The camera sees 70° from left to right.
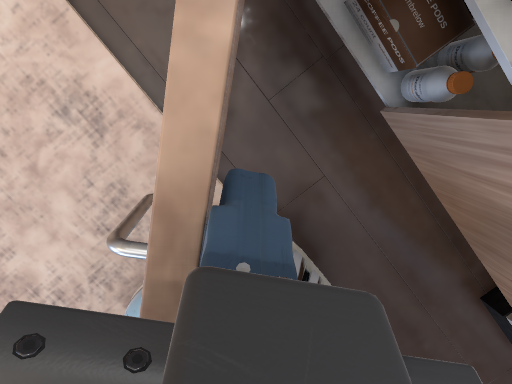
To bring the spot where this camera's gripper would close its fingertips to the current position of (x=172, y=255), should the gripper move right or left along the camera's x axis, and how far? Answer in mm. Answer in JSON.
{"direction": "left", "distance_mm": 24}

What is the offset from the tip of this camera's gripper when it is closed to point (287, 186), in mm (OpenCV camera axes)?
(93, -18, 868)

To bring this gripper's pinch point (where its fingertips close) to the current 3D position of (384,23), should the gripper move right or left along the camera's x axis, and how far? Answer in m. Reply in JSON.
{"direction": "right", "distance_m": 0.248}

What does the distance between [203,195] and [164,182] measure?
0.043 feet

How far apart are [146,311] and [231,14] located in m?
0.101

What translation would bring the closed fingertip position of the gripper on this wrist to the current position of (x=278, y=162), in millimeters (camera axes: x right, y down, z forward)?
(67, -84, 850)

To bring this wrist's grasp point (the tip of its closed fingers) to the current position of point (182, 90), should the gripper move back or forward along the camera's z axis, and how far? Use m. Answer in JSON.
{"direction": "back", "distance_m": 0.047}

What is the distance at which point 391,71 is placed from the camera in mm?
802

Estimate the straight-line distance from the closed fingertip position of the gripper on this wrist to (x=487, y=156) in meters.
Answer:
0.557

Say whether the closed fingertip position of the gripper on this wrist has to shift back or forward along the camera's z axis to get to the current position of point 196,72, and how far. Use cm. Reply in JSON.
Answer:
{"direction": "back", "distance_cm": 4.8}

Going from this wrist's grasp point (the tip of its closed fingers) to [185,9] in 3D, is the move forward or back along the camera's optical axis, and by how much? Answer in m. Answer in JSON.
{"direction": "back", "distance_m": 0.052}

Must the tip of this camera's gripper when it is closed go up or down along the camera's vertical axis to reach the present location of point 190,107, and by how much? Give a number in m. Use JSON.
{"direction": "up", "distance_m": 0.029}

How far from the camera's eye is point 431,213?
1.077 m

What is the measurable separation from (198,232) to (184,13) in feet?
0.221

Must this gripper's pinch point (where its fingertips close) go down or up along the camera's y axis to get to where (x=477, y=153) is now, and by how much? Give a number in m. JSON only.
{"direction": "up", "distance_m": 0.065}

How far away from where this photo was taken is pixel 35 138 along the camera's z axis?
3.089 ft

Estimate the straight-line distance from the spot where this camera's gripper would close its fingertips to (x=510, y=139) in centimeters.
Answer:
48.4

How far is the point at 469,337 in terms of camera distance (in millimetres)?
1191

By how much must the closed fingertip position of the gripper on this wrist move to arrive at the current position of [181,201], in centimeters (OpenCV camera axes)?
(-2.0, 0.0, -3.9)

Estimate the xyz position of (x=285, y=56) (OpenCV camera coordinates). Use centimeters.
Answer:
(7.6, -34.9, 94.3)
